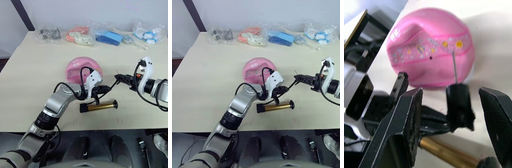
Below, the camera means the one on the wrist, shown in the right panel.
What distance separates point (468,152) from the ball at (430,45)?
19.2 centimetres

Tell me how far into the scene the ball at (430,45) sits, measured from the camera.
25.3 centimetres

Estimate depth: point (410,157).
6.4 centimetres

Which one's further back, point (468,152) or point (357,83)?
point (468,152)

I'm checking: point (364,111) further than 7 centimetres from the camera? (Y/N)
Y

